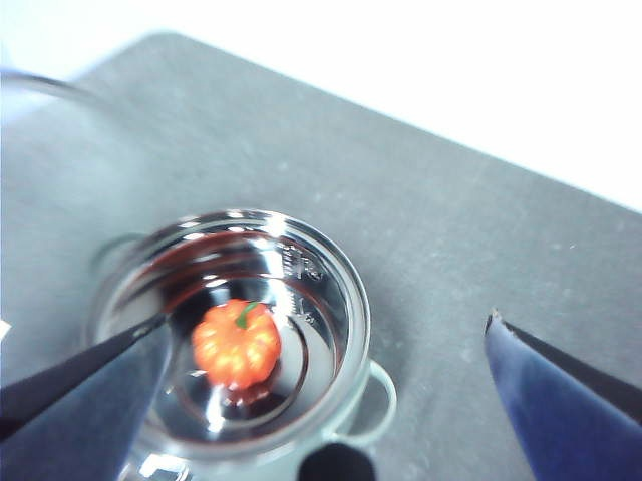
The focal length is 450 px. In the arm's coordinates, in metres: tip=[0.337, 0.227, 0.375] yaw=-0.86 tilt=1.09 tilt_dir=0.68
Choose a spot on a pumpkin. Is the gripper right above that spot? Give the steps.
Pumpkin: pixel (236, 344)
Where the gripper would land: below the image
Gap right in the image ≈ -0.061 m
Gap up in the image ≈ 0.124 m
Image right, in the arm's axes = (cos(yaw), sin(yaw)) = (cos(-0.86), sin(-0.86)) = (0.652, -0.758)
Image up, in the arm's axes = (-sin(yaw), cos(yaw)) = (0.758, 0.652)
Move = gap right × image right + gap up × image up = -0.061 × (0.652, -0.758) + 0.124 × (0.758, 0.652) = (0.054, 0.127) m
Goal = tip + move = (0.337, 0.227) + (0.054, 0.127) = (0.391, 0.354) m
Length of the move = √(0.054² + 0.127²) = 0.138 m
Lined up (within 0.02 m)? 0.138 ≥ 0.02, so no
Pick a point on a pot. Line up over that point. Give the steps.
Pot: pixel (331, 302)
Where the gripper would land: below the image
Gap right in the image ≈ 0.023 m
Gap up in the image ≈ 0.175 m
Image right, in the arm's axes = (cos(yaw), sin(yaw)) = (cos(-0.86), sin(-0.86)) = (0.652, -0.758)
Image up, in the arm's axes = (-sin(yaw), cos(yaw)) = (0.758, 0.652)
Move = gap right × image right + gap up × image up = 0.023 × (0.652, -0.758) + 0.175 × (0.758, 0.652) = (0.148, 0.097) m
Goal = tip + move = (0.337, 0.227) + (0.148, 0.097) = (0.485, 0.324) m
Length of the move = √(0.148² + 0.097²) = 0.177 m
Lined up before the move (within 0.02 m)? 0.177 ≥ 0.02, so no
